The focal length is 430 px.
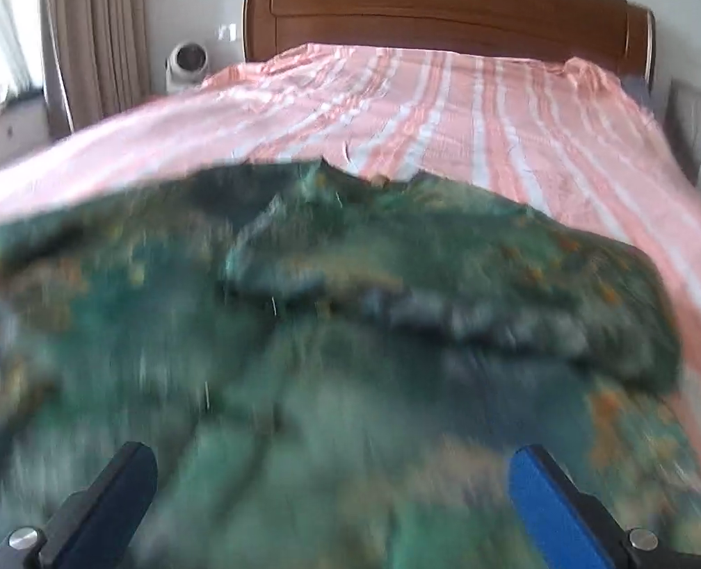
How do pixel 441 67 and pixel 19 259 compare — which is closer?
pixel 19 259

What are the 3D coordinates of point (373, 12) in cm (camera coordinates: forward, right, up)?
(155.0, 11.1, 115.2)

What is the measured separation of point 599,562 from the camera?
5.6cm

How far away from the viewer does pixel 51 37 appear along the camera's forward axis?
141.6cm

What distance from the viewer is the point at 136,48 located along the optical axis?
192.0 cm

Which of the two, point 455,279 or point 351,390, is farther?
point 455,279

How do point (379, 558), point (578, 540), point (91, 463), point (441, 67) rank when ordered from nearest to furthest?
point (578, 540) < point (379, 558) < point (91, 463) < point (441, 67)

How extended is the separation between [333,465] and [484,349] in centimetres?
11.7

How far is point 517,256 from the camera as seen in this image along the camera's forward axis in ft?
1.00

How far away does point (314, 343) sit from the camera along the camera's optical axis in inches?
9.96

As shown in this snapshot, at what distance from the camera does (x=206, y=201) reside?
42.9cm

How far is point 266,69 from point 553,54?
46.78 inches

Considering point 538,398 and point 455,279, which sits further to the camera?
point 455,279

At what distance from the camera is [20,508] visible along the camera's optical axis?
0.455ft

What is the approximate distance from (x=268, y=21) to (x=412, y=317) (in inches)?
76.34

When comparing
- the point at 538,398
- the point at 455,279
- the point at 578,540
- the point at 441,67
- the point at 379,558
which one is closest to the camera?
the point at 578,540

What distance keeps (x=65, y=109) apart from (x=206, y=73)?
0.74 meters

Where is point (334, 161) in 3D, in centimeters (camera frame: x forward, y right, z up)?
(64.2, -2.4, 18.9)

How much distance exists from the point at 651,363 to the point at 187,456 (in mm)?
266

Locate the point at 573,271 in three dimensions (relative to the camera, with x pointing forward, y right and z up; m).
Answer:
(0.279, 0.160, 0.012)

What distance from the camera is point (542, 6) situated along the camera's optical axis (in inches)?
52.66

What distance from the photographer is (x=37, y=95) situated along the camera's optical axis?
1580mm

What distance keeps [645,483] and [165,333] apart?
289mm
